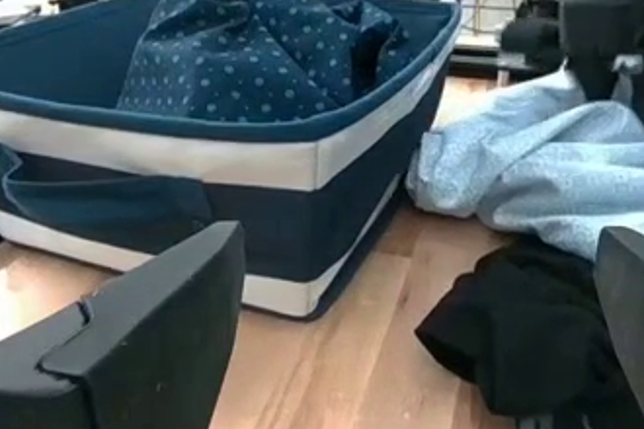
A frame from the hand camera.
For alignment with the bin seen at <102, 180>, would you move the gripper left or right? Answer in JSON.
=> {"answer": "left"}
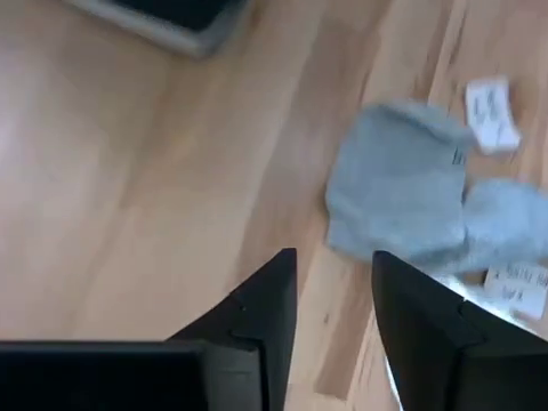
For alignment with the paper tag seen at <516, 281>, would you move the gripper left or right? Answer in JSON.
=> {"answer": "right"}
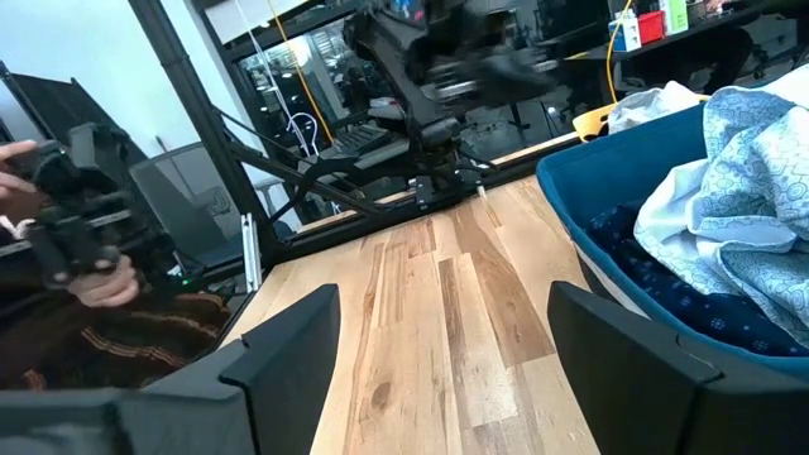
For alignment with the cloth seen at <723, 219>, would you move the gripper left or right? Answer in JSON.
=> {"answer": "right"}
